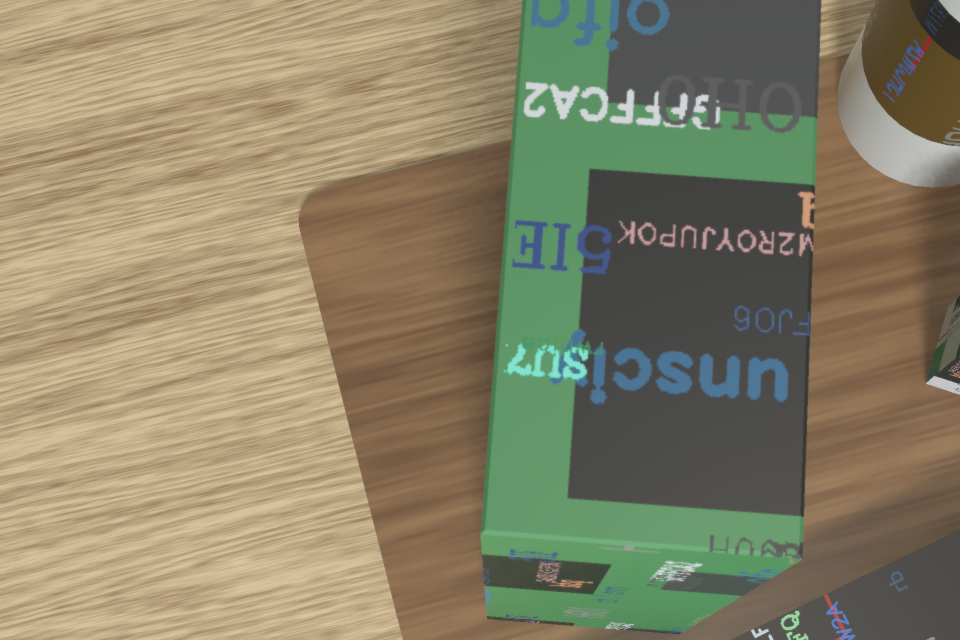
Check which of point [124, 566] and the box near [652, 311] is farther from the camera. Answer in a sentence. Point [124, 566] is further.
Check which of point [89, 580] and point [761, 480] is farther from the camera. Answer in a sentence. Point [89, 580] is further.
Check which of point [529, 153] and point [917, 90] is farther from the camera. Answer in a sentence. Point [917, 90] is further.
